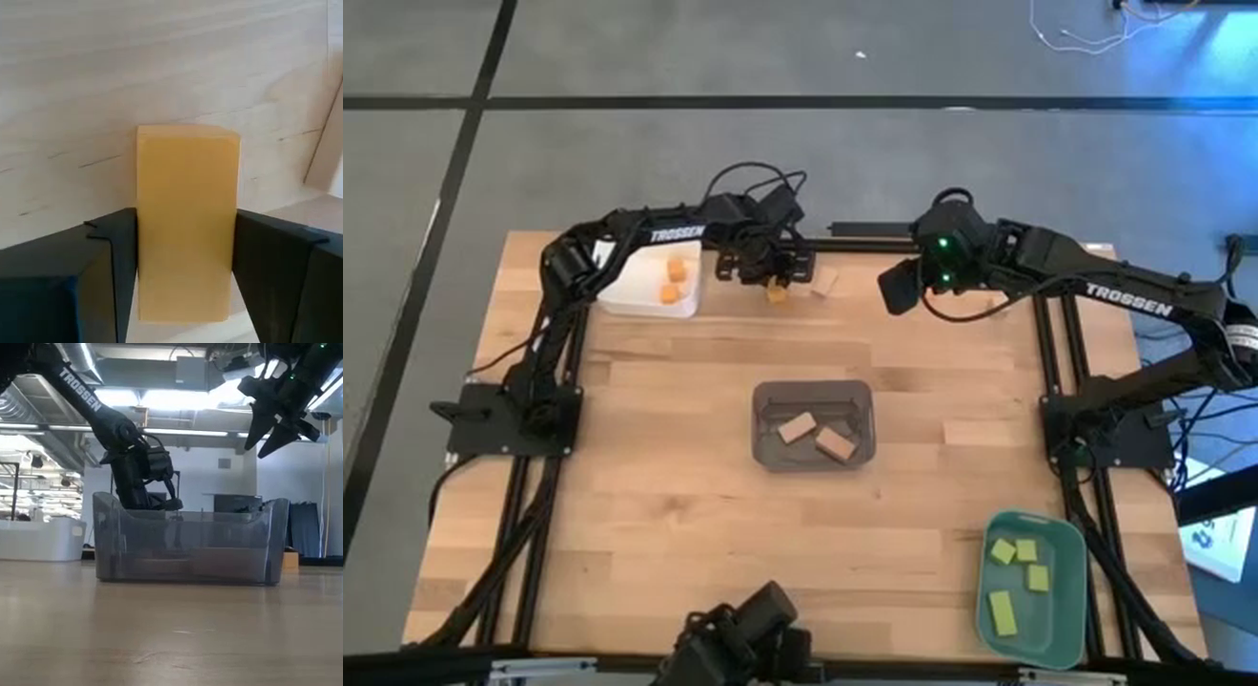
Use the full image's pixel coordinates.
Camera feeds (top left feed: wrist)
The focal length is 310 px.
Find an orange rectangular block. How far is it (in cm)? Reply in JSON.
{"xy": [188, 221], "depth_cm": 8.9}
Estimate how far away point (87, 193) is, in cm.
10.4
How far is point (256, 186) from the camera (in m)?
0.118
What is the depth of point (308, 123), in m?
0.116
